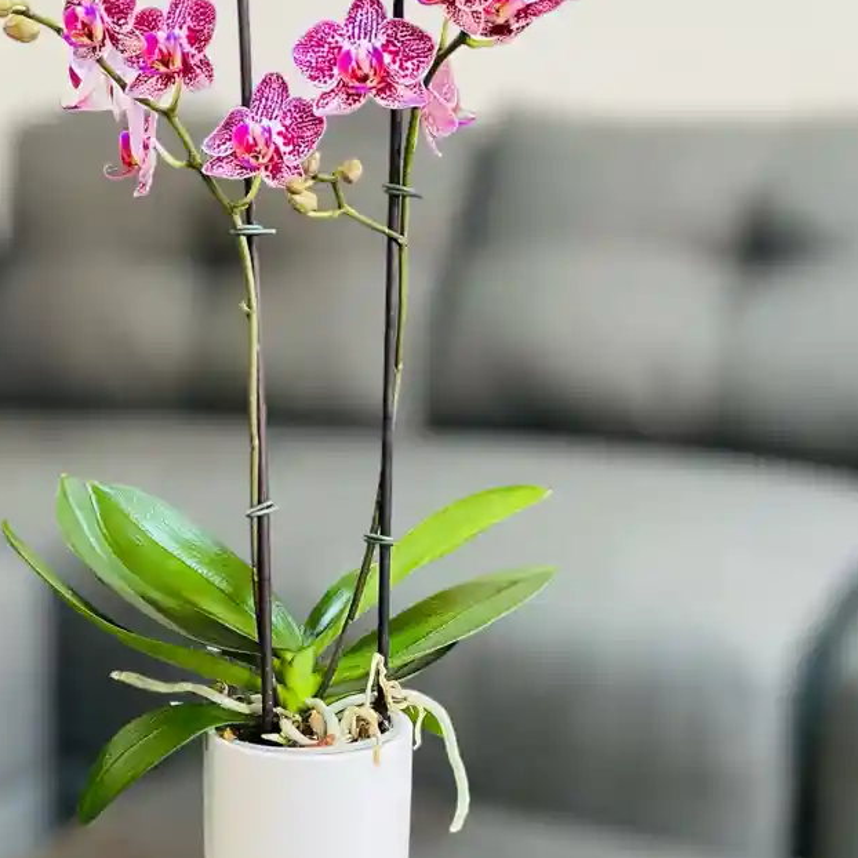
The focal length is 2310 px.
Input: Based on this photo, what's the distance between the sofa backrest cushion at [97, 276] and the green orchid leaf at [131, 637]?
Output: 154.3 cm.
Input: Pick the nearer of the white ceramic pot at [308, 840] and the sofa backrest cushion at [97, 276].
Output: The white ceramic pot.
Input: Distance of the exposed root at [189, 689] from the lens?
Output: 122.5 cm.
